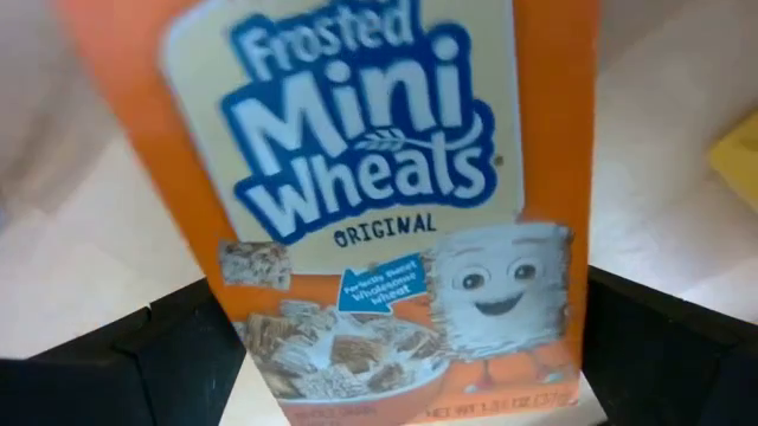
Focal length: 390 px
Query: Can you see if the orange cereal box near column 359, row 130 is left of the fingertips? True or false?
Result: True.
